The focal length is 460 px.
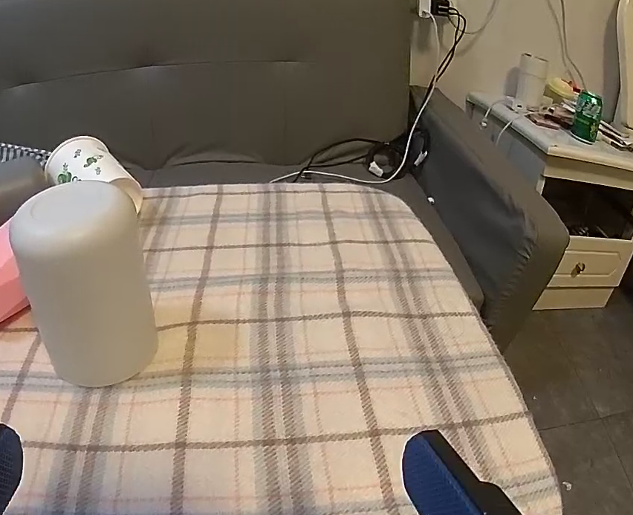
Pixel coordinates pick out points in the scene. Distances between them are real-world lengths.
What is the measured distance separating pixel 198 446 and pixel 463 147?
769 mm

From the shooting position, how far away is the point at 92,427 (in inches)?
8.25

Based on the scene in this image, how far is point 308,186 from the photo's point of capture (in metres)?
0.47

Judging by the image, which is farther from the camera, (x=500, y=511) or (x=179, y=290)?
(x=179, y=290)

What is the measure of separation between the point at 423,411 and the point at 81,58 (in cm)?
97.9

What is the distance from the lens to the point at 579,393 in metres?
0.92

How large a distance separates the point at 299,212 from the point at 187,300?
154 millimetres

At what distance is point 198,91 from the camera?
92.4 centimetres

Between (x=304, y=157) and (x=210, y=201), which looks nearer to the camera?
(x=210, y=201)

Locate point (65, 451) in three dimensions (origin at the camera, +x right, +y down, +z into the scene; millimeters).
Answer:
(-125, 100, 194)

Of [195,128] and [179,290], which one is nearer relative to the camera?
[179,290]

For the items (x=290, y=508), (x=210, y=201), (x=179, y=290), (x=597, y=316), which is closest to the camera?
(x=290, y=508)

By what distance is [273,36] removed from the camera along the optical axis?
90.2 centimetres

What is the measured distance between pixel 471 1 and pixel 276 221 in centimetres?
99.8

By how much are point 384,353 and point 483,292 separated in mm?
507

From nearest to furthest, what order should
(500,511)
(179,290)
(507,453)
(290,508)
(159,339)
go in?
(500,511) → (290,508) → (507,453) → (159,339) → (179,290)

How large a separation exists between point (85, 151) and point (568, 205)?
125.6cm

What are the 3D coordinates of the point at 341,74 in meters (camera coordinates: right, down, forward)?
(0.069, -0.401, 0.959)

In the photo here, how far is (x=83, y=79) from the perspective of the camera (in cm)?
86.3

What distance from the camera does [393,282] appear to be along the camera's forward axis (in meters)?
0.34

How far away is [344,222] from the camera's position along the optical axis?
0.41 meters

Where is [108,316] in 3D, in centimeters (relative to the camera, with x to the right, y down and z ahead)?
(-10.4, 2.9, 21.4)

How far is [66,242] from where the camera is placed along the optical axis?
0.609 feet
